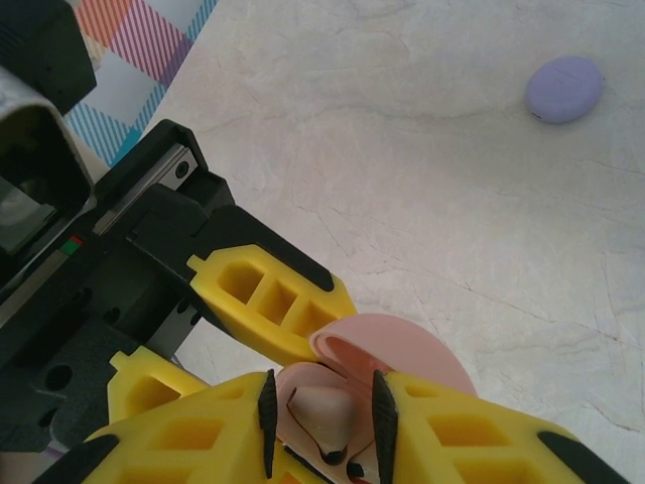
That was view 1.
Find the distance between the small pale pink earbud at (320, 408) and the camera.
9.4 cm

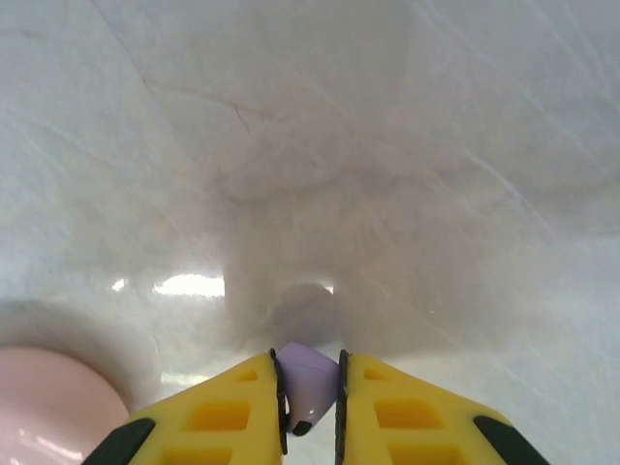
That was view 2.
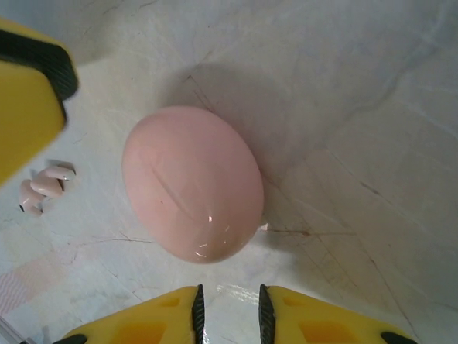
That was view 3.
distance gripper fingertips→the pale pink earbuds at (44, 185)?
13.0 cm

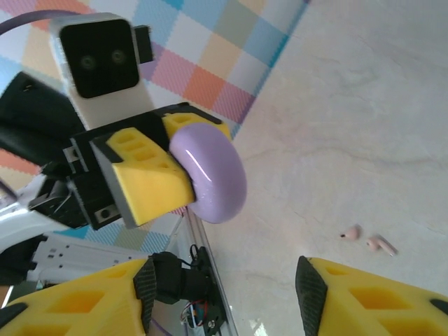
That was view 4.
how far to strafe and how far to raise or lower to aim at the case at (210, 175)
Left 0.6 cm, up 1.9 cm

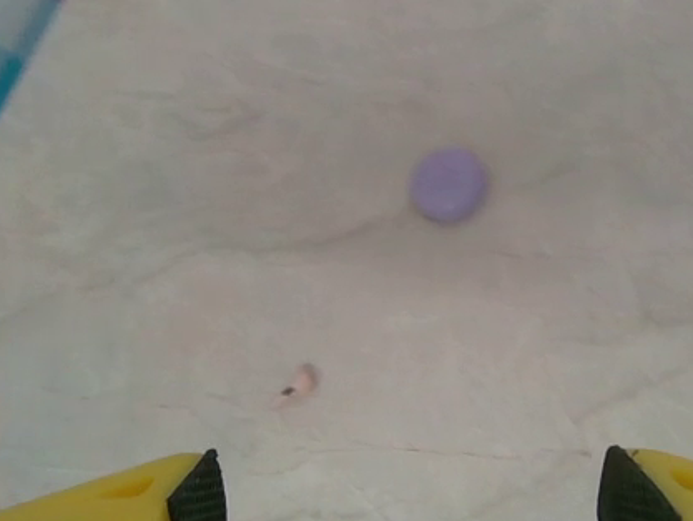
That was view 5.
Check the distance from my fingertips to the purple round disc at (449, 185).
33.8 cm

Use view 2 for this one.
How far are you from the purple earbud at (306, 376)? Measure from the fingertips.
0.8 cm

